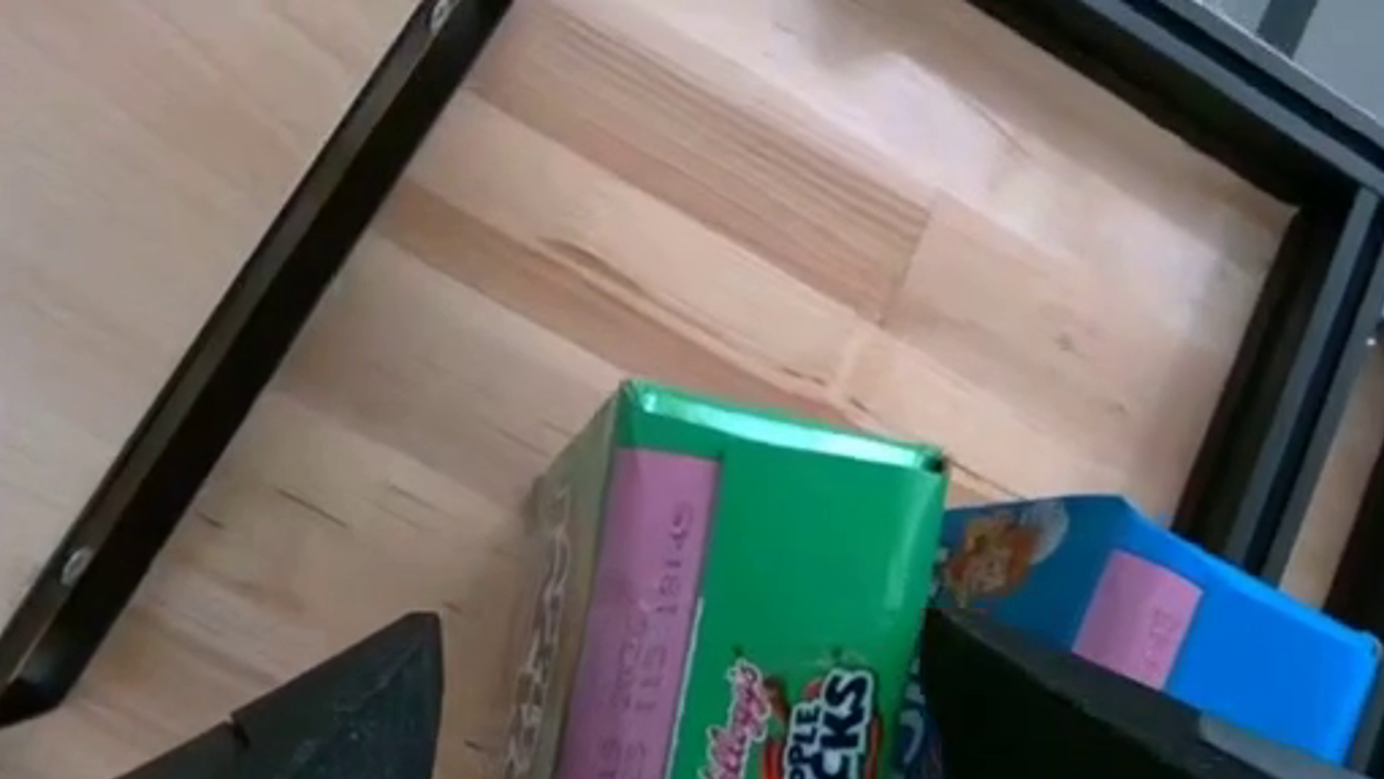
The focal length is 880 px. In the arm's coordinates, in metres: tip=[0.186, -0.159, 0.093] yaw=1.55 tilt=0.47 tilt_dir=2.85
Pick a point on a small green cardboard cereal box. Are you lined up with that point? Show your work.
Small green cardboard cereal box: at (736, 525)
Where the gripper would land: (699, 637)
Error right in the image ≈ 0.001 m
Error up in the image ≈ 0.014 m
Image right, in the arm's axes = (cos(yaw), sin(yaw)) = (cos(1.55), sin(1.55)) = (0.021, 1.000)
Image up, in the arm's axes = (-sin(yaw), cos(yaw)) = (-1.000, 0.021)
Move = error right * image right + error up * image up = 0.001 * (0.021, 1.000) + 0.014 * (-1.000, 0.021) = (-0.014, 0.001) m
Goal = tip + move = (0.186, -0.159) + (-0.014, 0.001) = (0.172, -0.158) m
Distance to move = sqrt((-0.014)^2 + 0.001^2) = 0.014 m
Lined up (within 0.02 m)? 0.014 < 0.02, so yes
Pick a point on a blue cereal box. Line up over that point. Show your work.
Blue cereal box: at (1062, 565)
Where the gripper would land: (699, 637)
Error right in the image ≈ 0.048 m
Error up in the image ≈ 0.009 m
Image right, in the arm's axes = (cos(yaw), sin(yaw)) = (cos(1.55), sin(1.55)) = (0.021, 1.000)
Image up, in the arm's axes = (-sin(yaw), cos(yaw)) = (-1.000, 0.021)
Move = error right * image right + error up * image up = 0.048 * (0.021, 1.000) + 0.009 * (-1.000, 0.021) = (-0.008, 0.048) m
Goal = tip + move = (0.186, -0.159) + (-0.008, 0.048) = (0.178, -0.111) m
Distance to move = sqrt((-0.008)^2 + 0.048^2) = 0.049 m
Lined up before the move (within 0.02 m)? 0.049 >= 0.02, so no
